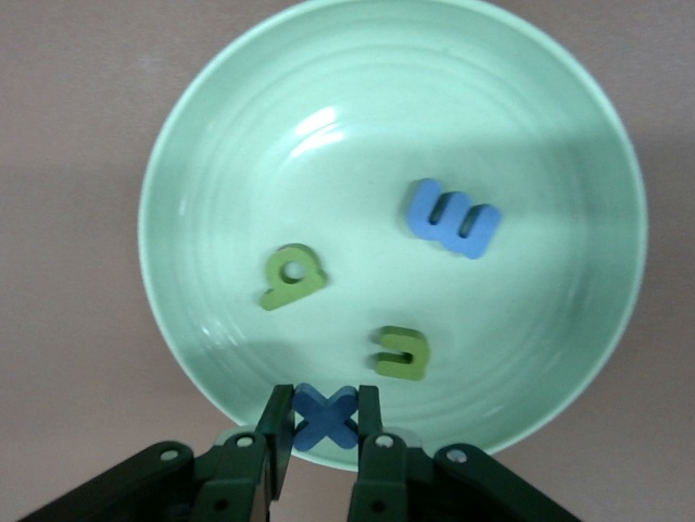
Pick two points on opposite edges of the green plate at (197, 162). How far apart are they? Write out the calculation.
Real span ≈ 19.5 cm
Opposite edges: (138, 226), (646, 226)
Span in pixels = 646 - 138 = 508 px
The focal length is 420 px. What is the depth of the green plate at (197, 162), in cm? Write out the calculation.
Depth = focal length × real span / span in pixels = 420 × 19.5 / 508 = 16.1 cm
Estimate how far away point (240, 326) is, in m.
0.202
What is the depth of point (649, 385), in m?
0.208
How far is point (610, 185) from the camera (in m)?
0.158
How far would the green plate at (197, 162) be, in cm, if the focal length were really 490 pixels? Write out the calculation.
Depth = focal length × real span / span in pixels = 490 × 19.5 / 508 = 18.8 cm
